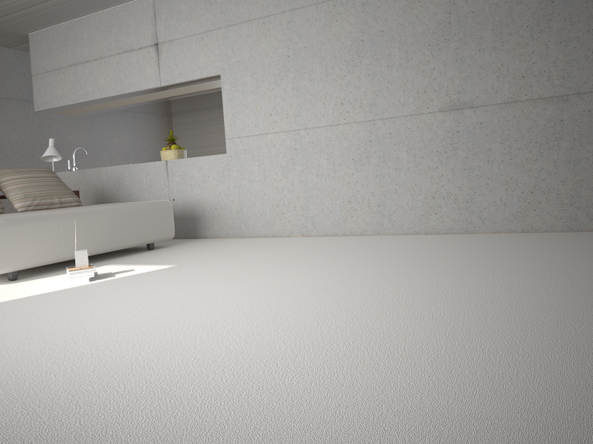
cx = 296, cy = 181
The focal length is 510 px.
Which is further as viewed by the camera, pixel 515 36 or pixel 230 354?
pixel 515 36

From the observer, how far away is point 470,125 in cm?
481

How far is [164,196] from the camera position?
6594 mm

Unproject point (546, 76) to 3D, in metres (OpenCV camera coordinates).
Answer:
(2.19, -0.92, 4.49)

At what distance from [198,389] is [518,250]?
287 cm

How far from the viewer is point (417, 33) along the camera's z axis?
500 cm

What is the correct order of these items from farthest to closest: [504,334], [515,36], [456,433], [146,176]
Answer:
[146,176] > [515,36] > [504,334] > [456,433]

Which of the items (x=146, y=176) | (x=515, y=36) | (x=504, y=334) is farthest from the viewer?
(x=146, y=176)

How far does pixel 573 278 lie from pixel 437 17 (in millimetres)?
3030

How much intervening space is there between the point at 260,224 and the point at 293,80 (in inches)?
66.1

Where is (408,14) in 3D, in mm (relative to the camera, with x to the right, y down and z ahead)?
(1102, -1640, 5036)

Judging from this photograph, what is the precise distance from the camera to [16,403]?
1632 millimetres

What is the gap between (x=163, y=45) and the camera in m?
6.51

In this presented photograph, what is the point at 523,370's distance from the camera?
1581mm

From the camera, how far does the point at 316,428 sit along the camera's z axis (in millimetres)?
1318

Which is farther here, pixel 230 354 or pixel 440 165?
pixel 440 165

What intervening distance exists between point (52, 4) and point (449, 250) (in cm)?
583

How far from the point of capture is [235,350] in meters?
1.99

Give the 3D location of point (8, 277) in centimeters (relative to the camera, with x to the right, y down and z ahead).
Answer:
(-233, 78, 414)

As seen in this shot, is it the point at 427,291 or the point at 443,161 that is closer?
the point at 427,291

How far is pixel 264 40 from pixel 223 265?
2.87m

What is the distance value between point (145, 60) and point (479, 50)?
13.6ft

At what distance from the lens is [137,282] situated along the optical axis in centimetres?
361
